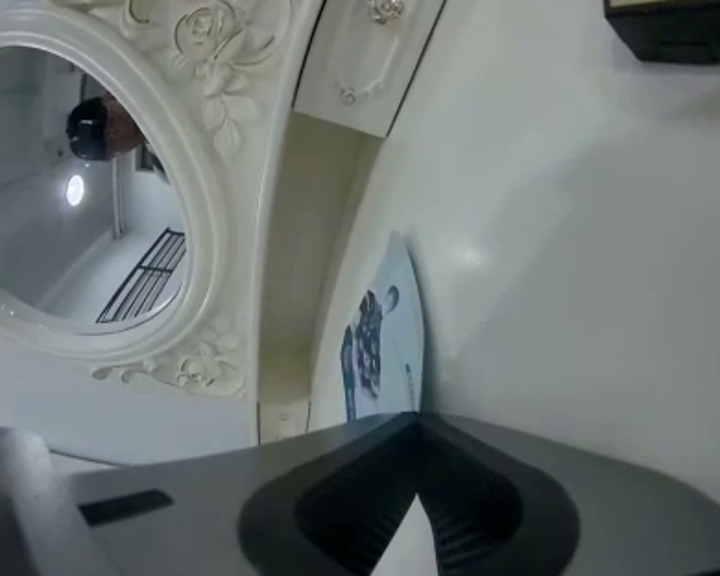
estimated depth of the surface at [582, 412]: 5 cm
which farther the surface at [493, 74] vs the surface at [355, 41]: The surface at [355, 41]
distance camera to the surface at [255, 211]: 34 cm
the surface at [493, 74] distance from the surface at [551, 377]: 12 cm
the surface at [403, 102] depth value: 19 cm
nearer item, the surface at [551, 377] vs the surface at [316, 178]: The surface at [551, 377]
